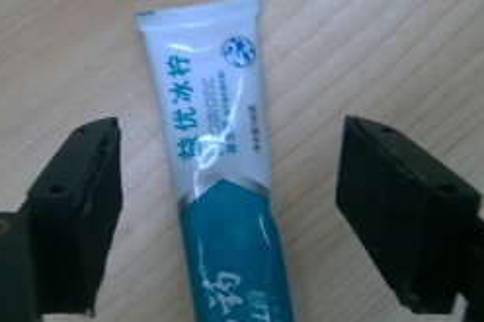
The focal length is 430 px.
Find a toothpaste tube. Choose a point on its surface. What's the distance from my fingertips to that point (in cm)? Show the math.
Where the fingertips would meet: at (221, 153), depth ~ 11.4 cm
Toothpaste tube: at (201, 38), depth ~ 15.7 cm
Forward = object depth - fingertip depth = 15.7 - 11.4 = 4.3 cm
Right of the fingertips ~ -0.4 cm
Down from the fingertips ~ -4.0 cm
Distance = sqrt(forward**2 + right**2 + down**2) = sqrt(4.3**2 + (-0.4)**2 + (-4.0)**2) = 5.9 cm
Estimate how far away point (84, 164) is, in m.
0.081
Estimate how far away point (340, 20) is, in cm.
16.3
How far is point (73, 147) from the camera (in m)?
0.089
